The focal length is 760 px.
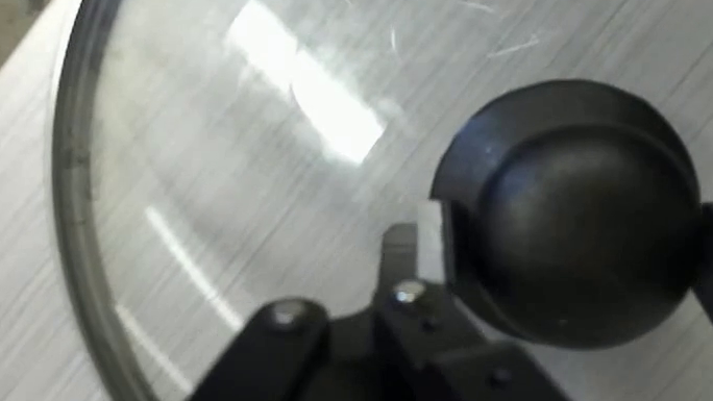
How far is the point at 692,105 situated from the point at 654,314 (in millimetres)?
64

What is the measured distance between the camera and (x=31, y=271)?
21.9cm

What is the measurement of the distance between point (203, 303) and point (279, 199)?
3.6 centimetres

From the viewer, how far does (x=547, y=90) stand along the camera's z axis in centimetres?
16.8

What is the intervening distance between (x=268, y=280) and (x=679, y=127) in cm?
11.8

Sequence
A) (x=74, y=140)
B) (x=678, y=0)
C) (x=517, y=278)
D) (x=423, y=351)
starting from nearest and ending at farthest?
(x=423, y=351) → (x=517, y=278) → (x=678, y=0) → (x=74, y=140)

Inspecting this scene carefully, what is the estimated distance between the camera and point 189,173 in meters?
0.211

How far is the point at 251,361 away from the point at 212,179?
0.107m

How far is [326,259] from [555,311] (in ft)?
0.239

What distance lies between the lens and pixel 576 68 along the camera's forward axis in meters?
0.194

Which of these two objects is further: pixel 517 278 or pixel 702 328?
pixel 702 328

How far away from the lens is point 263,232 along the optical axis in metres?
0.212

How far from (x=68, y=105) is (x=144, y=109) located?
0.062ft

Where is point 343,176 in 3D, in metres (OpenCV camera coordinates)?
(-0.003, -0.007, 0.207)

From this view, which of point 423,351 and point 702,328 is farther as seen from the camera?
point 702,328

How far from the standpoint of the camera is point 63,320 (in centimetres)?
22.1

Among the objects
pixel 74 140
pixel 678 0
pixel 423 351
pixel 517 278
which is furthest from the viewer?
pixel 74 140

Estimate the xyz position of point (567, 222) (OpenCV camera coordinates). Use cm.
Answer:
(4.3, 0.5, 15.3)

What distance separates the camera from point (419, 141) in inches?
7.96

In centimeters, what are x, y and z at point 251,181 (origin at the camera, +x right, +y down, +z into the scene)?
(-2.8, -0.5, 20.9)

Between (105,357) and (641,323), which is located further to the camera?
(105,357)

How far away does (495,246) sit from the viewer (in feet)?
0.520

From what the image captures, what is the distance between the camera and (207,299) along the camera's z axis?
0.713 ft
